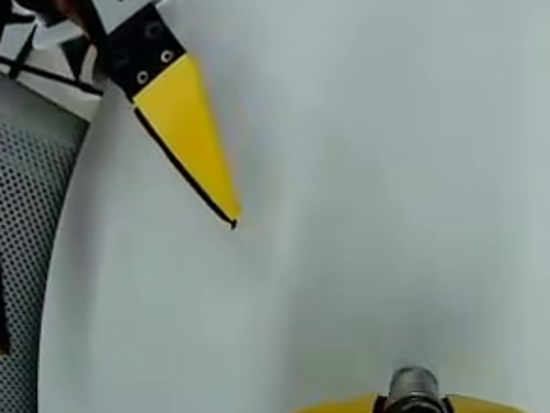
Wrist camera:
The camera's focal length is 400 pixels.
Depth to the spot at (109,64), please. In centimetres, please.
approximately 12.8cm
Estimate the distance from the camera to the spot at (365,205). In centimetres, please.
approximately 15.3cm
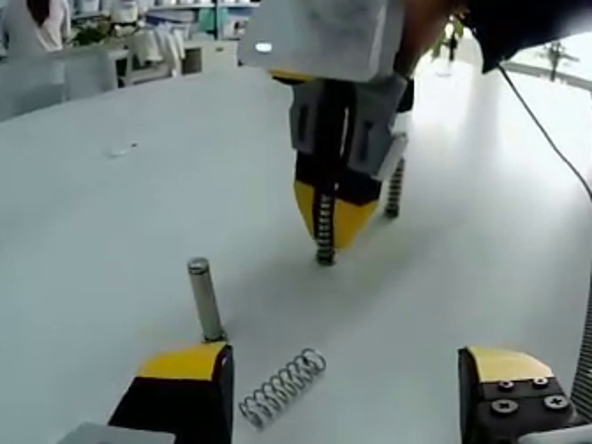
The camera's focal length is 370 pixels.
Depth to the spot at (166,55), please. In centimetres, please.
approximately 229.0cm
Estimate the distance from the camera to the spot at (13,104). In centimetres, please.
approximately 80.0cm
